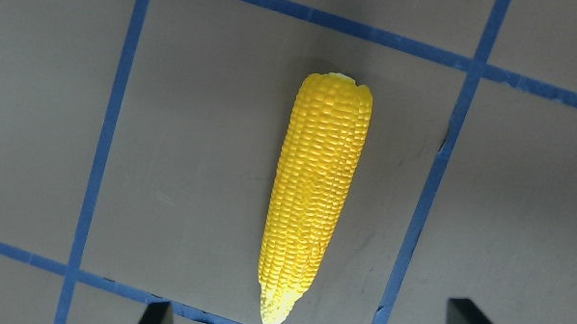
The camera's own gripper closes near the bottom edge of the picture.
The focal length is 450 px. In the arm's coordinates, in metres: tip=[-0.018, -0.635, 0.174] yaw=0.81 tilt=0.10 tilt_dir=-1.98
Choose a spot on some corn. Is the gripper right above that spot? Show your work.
Corn: at (331, 112)
Spot straight below the gripper: (309, 212)
Gap right in the picture ≈ 0.014 m
Gap up in the picture ≈ 0.064 m
Picture right, in the arm's axes = (cos(yaw), sin(yaw)) = (cos(0.81), sin(0.81)) = (0.689, 0.724)
Picture up, in the arm's axes = (-sin(yaw), cos(yaw)) = (-0.724, 0.689)
Move = gap right · picture right + gap up · picture up = 0.014 · (0.689, 0.724) + 0.064 · (-0.724, 0.689) = (-0.037, 0.054) m
Goal = tip + move = (-0.018, -0.635) + (-0.037, 0.054) = (-0.055, -0.581) m
Distance to move = √((-0.037)² + 0.054²) = 0.065 m
Lined up (within 0.02 m)? 0.065 ≥ 0.02, so no
